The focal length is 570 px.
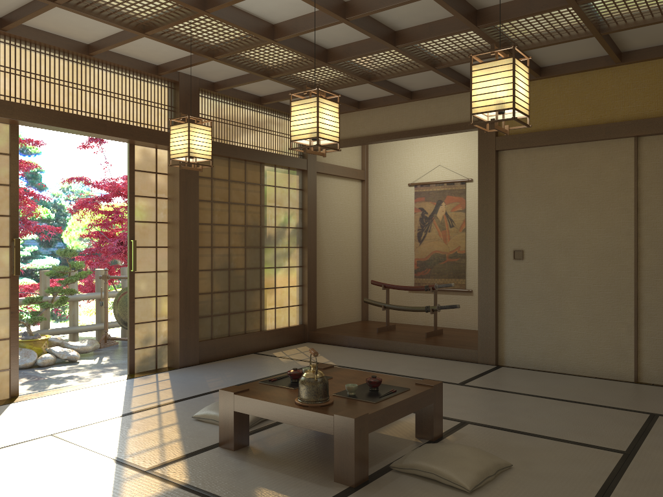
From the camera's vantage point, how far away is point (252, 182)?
6747 mm

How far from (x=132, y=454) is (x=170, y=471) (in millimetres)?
390

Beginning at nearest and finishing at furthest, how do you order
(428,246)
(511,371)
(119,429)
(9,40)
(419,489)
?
(419,489), (119,429), (9,40), (511,371), (428,246)

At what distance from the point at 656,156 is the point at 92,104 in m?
5.07

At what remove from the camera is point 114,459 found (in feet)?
10.7

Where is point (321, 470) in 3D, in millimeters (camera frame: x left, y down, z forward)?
(54, 1206, 3114)

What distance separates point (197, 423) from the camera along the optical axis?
3.95m

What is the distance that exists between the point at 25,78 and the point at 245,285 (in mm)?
3076

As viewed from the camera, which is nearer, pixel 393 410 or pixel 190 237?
pixel 393 410

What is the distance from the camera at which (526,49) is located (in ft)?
16.0

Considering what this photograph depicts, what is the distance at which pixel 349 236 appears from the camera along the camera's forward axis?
27.3 ft

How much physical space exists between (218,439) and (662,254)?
412 centimetres

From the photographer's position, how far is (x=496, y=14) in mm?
4292

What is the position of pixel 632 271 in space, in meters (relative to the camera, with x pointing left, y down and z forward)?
(-2.74, 0.21, 5.24)

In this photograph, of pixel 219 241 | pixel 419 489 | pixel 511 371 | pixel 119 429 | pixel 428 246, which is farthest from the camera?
pixel 428 246

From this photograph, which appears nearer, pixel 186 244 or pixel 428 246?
pixel 186 244

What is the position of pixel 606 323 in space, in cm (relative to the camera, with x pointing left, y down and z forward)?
(-257, 71, 537)

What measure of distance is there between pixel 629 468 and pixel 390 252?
5.37 m

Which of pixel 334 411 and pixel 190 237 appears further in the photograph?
pixel 190 237

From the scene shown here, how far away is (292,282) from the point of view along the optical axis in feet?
24.1

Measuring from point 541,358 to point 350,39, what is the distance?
11.7 ft

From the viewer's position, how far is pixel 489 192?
5961 millimetres

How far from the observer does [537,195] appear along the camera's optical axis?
226 inches
